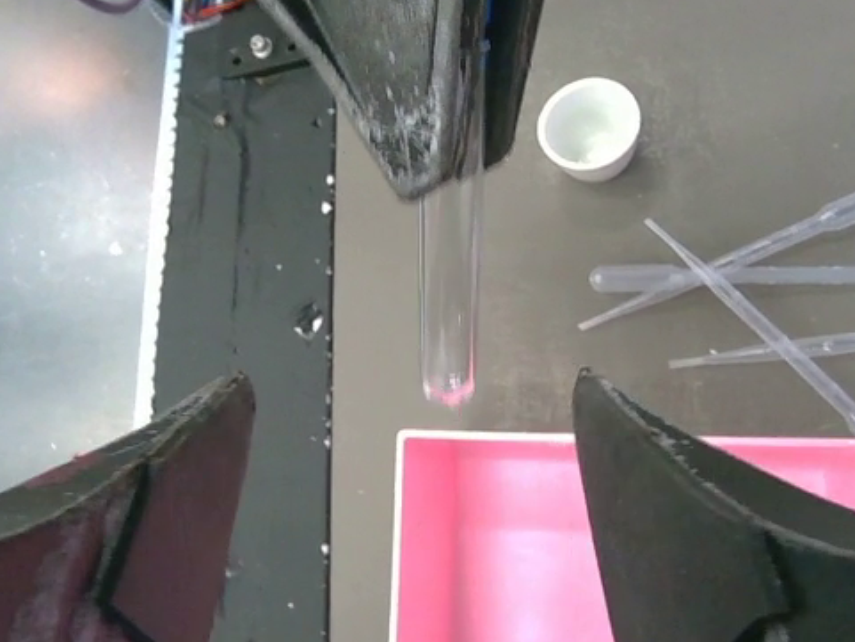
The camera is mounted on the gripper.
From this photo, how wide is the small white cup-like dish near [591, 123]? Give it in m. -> 0.046
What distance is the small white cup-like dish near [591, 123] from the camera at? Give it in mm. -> 338
